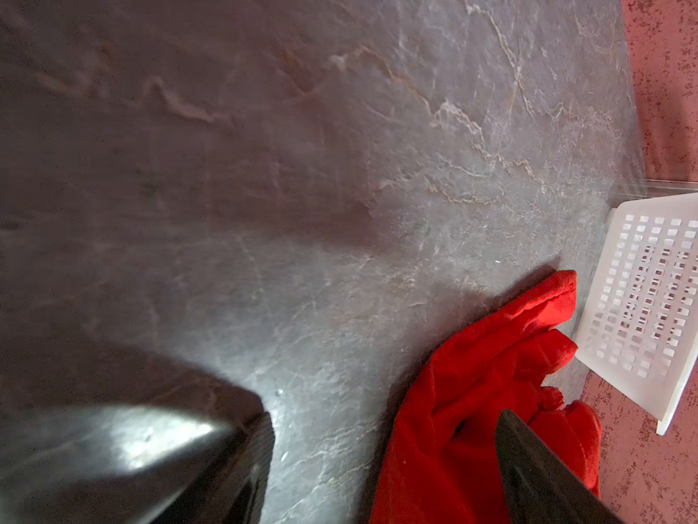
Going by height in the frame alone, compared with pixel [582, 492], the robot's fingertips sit higher.
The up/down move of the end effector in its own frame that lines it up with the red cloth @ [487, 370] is 4.7 cm down.
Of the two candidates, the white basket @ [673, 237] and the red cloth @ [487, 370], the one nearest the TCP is the red cloth.
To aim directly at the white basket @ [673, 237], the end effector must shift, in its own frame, down.
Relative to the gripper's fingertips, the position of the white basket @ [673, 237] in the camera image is higher.
